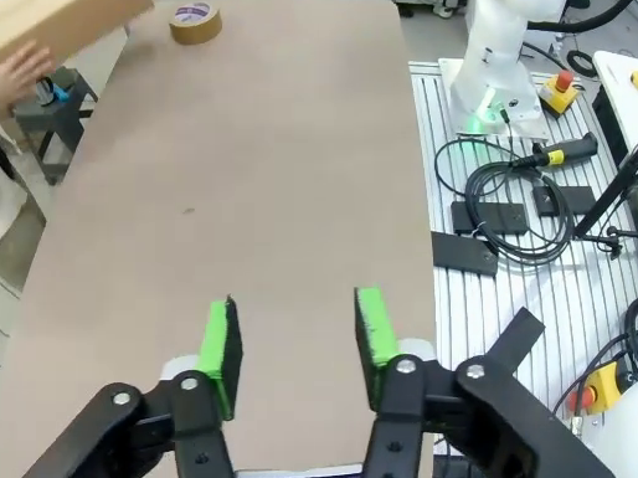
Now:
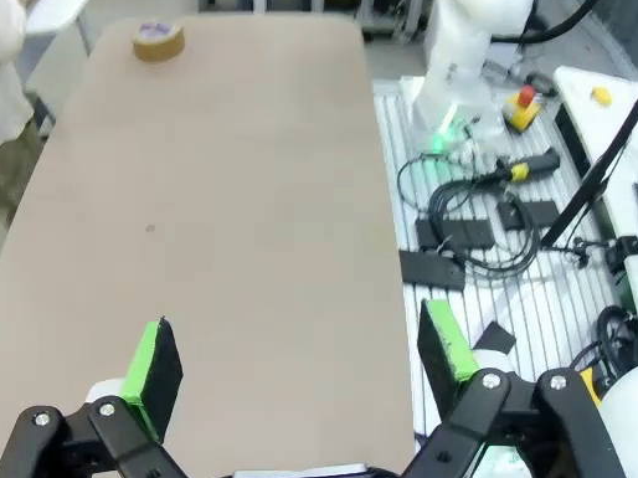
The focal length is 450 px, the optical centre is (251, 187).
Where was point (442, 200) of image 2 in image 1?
[479, 183]
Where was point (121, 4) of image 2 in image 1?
out of view
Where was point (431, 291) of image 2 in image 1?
[463, 275]
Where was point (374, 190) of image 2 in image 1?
[409, 175]
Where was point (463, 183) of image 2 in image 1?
[500, 166]
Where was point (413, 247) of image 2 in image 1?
[449, 230]
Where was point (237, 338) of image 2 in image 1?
[272, 320]
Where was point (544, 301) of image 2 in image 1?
[575, 289]
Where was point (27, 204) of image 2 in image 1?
[70, 184]
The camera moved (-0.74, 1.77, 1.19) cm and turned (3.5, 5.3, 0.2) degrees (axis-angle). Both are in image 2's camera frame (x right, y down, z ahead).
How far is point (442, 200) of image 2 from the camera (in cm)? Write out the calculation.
In image 1: (479, 183)
Lens distortion: too large to triangulate
Depth: about 81.8 cm
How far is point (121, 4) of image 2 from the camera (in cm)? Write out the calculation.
In image 1: out of view, so can't triangulate
Depth: about 278.0 cm
